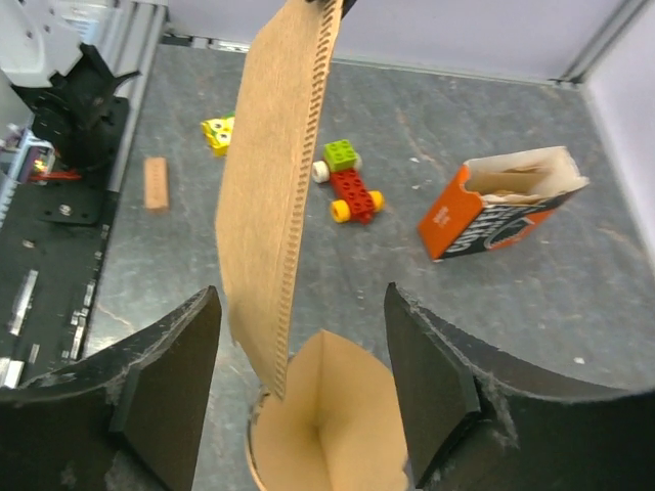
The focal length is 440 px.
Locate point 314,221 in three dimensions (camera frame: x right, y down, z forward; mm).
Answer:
(-17, -30, 556)

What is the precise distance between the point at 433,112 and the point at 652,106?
1.045 feet

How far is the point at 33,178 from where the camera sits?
19.92 inches

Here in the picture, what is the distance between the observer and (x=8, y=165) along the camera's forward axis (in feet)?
1.686

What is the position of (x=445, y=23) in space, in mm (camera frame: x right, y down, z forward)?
(193, -365, 733)

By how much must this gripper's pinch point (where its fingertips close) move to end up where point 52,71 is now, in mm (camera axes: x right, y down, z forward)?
(-241, -176, 239)

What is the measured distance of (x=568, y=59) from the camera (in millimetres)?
800

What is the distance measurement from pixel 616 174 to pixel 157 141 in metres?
0.673

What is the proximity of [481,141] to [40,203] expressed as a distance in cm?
59.8

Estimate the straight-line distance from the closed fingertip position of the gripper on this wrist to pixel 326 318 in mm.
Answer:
355

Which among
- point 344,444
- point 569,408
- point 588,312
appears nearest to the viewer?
point 569,408

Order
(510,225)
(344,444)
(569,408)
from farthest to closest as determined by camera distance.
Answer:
(510,225) → (344,444) → (569,408)

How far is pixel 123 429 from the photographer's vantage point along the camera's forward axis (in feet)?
0.221

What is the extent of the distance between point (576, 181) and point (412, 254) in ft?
0.638

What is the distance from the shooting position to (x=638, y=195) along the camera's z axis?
0.667m

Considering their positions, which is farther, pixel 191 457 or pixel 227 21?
pixel 227 21

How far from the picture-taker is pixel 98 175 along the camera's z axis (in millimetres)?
520

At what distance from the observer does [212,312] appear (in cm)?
13.0

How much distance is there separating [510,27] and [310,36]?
0.764 meters

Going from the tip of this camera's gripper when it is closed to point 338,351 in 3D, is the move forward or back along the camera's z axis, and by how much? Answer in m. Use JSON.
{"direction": "forward", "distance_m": 0.161}

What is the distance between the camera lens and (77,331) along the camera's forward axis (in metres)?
0.440

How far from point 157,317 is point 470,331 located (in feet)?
1.158

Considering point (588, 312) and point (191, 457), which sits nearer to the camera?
point (191, 457)

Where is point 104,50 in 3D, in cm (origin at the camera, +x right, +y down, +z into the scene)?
(-32.4, -28.4, 62.6)

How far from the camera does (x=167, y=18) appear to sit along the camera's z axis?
0.702 meters

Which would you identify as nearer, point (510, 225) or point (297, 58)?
point (297, 58)

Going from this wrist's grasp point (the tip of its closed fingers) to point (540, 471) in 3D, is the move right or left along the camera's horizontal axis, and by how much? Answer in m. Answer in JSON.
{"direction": "right", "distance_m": 0.036}
